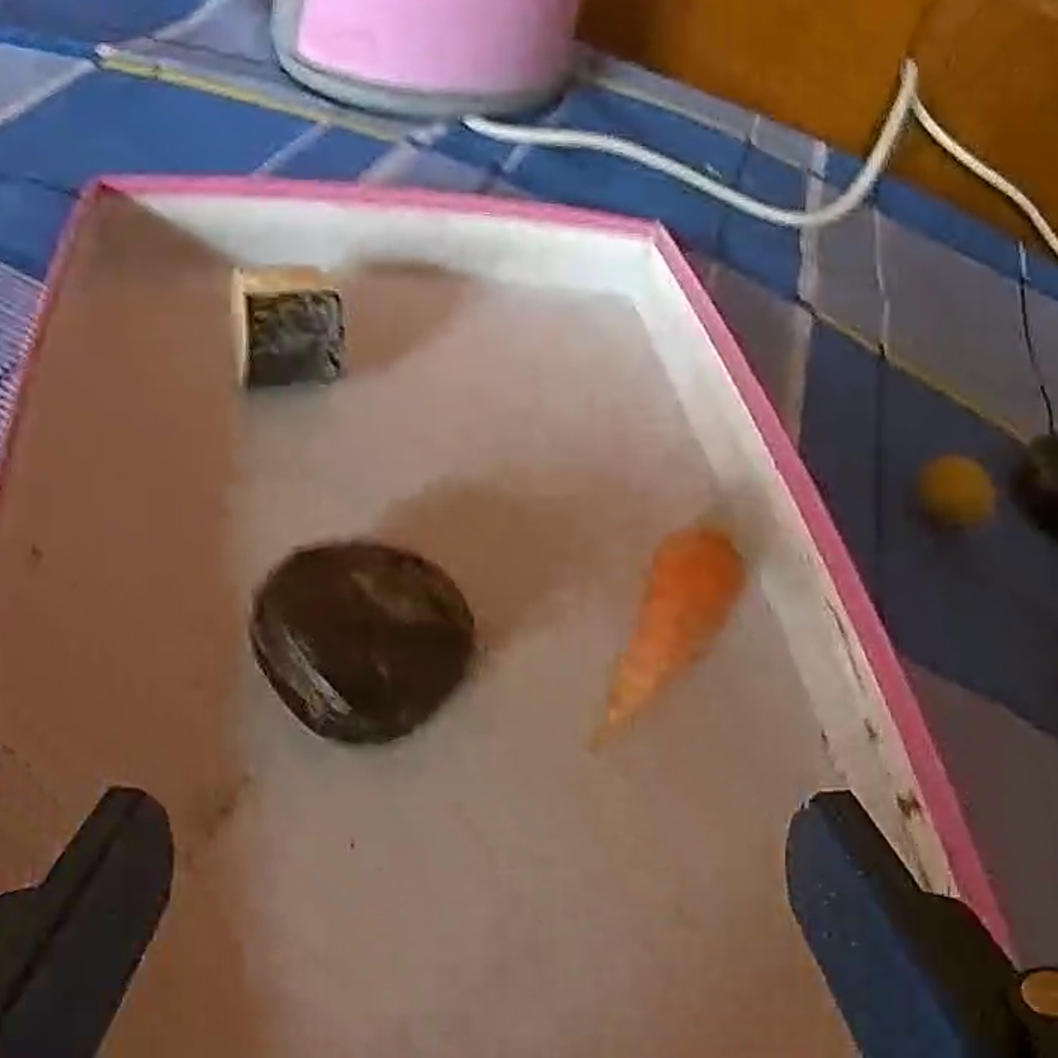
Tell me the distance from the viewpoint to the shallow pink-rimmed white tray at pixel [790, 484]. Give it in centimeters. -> 22.7 centimeters
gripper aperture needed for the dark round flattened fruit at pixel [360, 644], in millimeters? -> 41 millimeters
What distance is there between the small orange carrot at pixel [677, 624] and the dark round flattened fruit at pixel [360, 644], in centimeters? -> 7.3 centimeters
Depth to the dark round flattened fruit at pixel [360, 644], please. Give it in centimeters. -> 17.1 centimeters
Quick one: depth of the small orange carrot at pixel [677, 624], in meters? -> 0.202 meters
